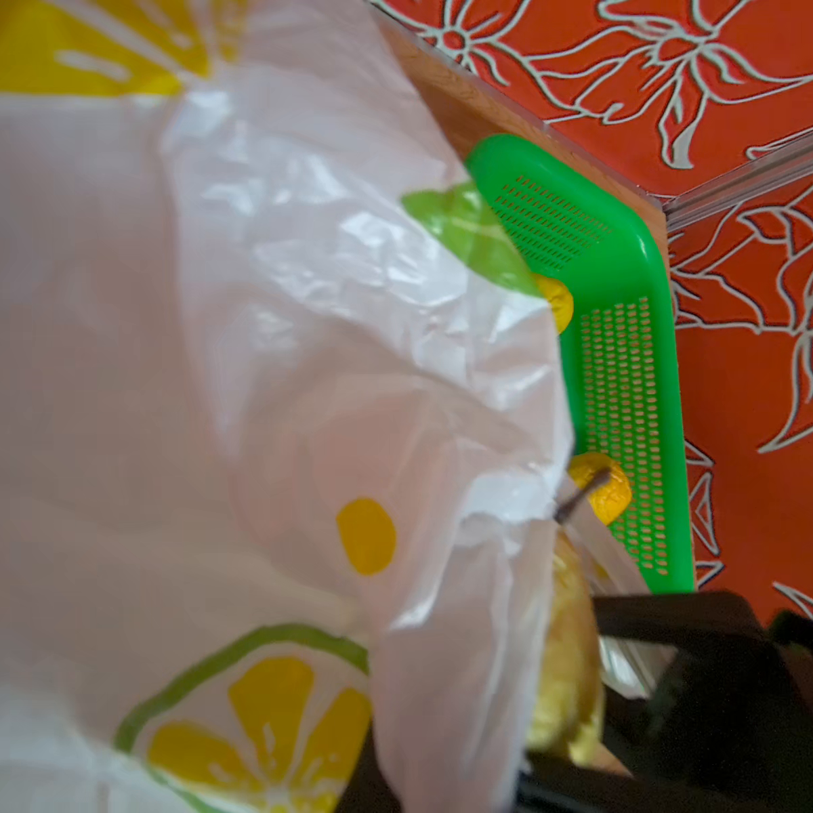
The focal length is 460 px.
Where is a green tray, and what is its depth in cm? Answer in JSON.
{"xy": [582, 241], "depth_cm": 43.5}
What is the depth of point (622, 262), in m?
0.448
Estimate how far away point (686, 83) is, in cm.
49.8
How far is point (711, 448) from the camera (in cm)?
65.9
